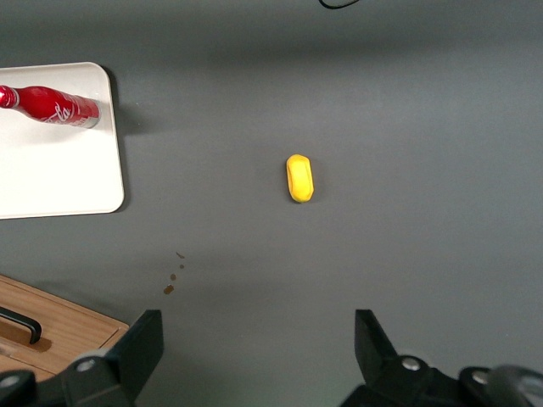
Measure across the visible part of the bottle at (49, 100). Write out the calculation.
Real span ≈ 4.9 cm
Opposite edges: (45, 122), (52, 89)
Span in pixels = √((52 - 45)² + (122 - 89)²) = 34 px
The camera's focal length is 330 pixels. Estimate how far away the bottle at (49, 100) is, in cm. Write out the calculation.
Distance from the camera = focal length × real span / span in pixels = 330 × 4.9 / 34 = 47.6 cm
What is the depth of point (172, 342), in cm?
64.4
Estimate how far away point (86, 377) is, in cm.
9.1
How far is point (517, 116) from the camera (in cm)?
57.1
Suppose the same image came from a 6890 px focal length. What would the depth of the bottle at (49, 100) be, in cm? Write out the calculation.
Distance from the camera = focal length × real span / span in pixels = 6890 × 4.9 / 34 = 993.0 cm
